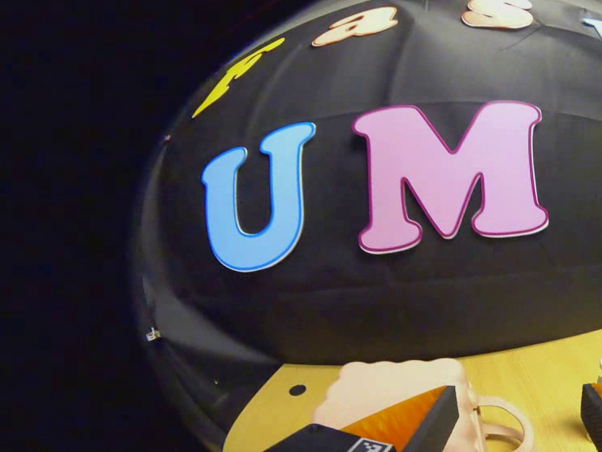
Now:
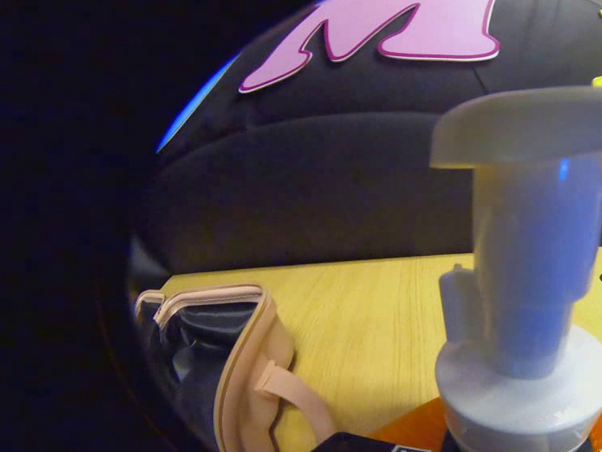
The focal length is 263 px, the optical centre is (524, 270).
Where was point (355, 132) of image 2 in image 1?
[473, 284]
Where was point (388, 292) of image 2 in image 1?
[510, 373]
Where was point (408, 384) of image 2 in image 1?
[543, 416]
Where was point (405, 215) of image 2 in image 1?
[509, 326]
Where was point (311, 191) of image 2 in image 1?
[445, 318]
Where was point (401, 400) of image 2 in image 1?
[542, 423]
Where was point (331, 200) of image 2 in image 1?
[460, 323]
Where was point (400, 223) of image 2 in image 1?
[505, 331]
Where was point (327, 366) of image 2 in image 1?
[495, 416]
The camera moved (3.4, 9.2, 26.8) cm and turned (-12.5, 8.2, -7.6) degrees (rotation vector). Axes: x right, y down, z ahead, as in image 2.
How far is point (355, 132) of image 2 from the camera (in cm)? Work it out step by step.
Same point in image 1: (473, 284)
Lens distortion: too large to triangulate
Estimated depth: about 22.6 cm
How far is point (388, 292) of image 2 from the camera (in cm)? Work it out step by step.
Same point in image 1: (510, 373)
Lens distortion: too large to triangulate
Estimated depth: about 29.7 cm
